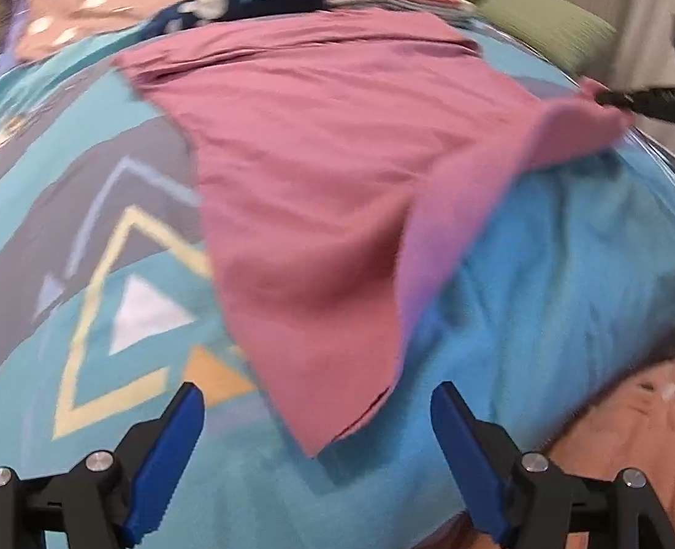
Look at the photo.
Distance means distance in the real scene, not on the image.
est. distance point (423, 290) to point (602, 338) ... 15.3 centimetres
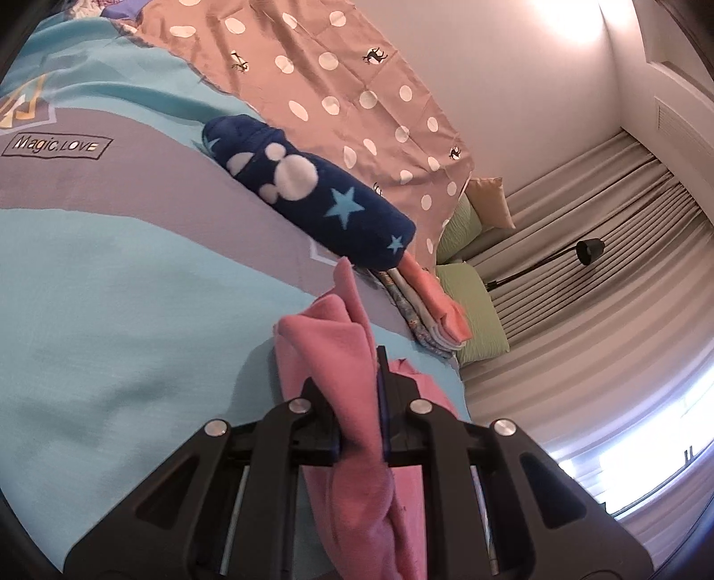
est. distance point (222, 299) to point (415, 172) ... 99.3 centimetres
